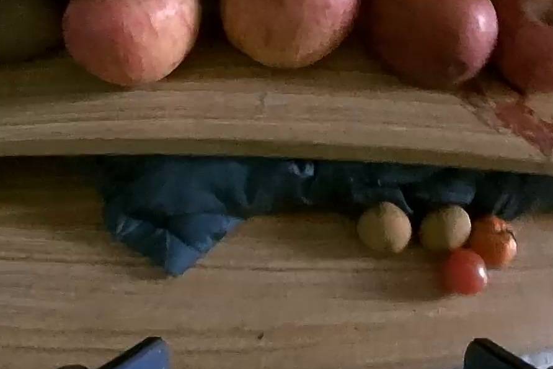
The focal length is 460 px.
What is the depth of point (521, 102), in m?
0.238
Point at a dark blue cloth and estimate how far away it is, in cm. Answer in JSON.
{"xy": [190, 216], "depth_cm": 22.5}
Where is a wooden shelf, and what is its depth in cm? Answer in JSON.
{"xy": [252, 123], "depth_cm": 20.2}
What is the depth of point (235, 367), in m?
0.210
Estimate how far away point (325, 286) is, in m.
0.239
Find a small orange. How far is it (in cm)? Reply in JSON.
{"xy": [496, 239], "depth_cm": 24.3}
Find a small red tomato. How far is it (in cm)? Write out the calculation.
Pixel: (464, 272)
Edges: (463, 295), (466, 245)
Span in the image = sqrt((466 - 463)^2 + (295 - 245)^2) = 50 px
True span: about 2.7 cm
Distance = focal length * true span / span in the image = 460 * 2.7 / 50 = 24.8 cm
